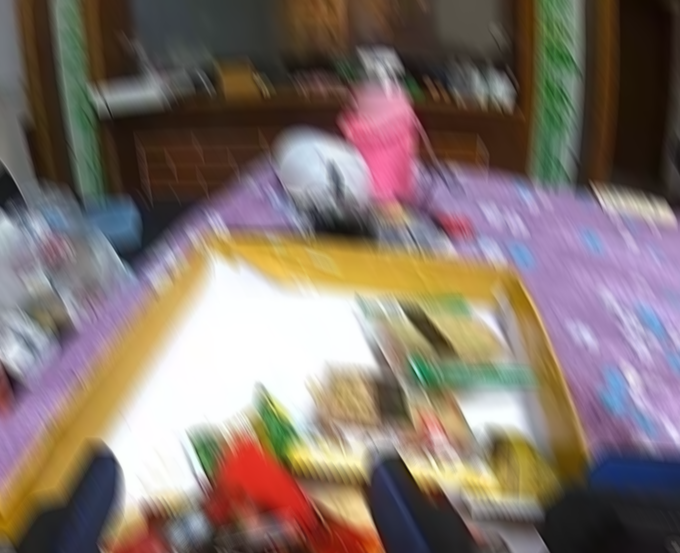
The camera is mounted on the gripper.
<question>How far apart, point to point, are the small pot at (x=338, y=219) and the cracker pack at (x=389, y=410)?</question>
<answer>around 22.6 centimeters</answer>
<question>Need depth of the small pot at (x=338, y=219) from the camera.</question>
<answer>around 40.0 centimeters</answer>
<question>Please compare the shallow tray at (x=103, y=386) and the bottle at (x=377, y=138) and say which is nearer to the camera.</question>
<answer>the shallow tray</answer>
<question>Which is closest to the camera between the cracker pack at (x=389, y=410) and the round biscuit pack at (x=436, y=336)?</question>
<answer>the cracker pack</answer>
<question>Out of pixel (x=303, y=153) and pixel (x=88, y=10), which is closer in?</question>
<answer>pixel (x=303, y=153)</answer>
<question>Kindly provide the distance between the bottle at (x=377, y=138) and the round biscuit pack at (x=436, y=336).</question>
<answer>around 32.6 centimeters</answer>
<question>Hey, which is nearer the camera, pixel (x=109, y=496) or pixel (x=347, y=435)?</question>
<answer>pixel (x=109, y=496)</answer>
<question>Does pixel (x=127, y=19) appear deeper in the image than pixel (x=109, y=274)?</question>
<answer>yes</answer>
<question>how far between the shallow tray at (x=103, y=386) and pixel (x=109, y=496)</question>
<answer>around 13.4 centimeters</answer>
